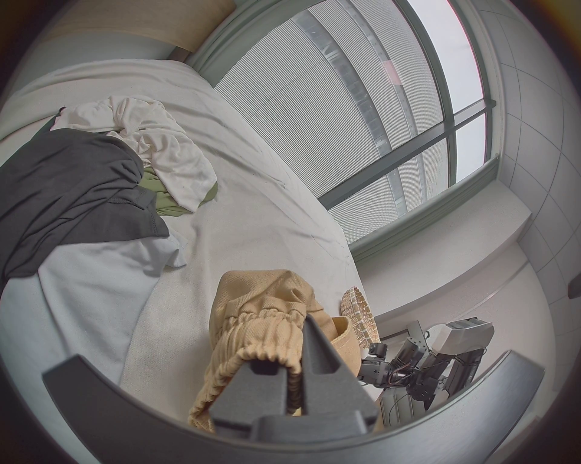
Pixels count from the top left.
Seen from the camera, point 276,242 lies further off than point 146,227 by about 11.8 inches.
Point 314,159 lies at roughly 49.1 inches from the camera.
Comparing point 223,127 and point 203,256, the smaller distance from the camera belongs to point 203,256.
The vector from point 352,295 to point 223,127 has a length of 33.4 inches.
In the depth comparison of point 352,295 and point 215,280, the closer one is point 215,280.
